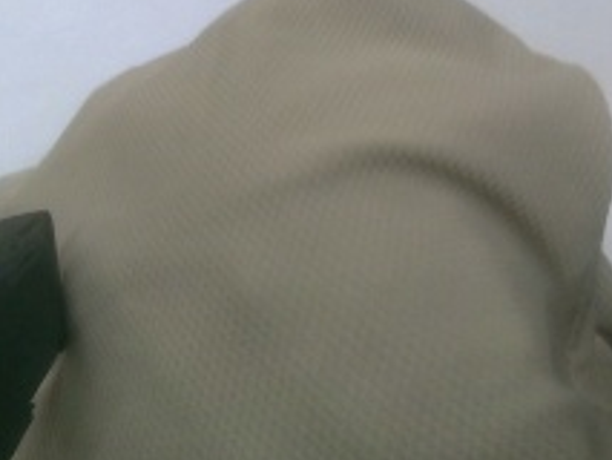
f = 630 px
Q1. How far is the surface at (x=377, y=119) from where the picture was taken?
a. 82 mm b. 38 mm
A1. a. 82 mm

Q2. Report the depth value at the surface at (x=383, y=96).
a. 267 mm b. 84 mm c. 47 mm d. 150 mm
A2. b. 84 mm

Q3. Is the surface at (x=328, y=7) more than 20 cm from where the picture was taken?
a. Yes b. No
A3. b. No

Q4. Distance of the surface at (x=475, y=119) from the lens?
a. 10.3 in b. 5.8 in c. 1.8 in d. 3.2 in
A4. d. 3.2 in

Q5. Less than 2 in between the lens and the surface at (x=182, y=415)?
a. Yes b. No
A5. b. No

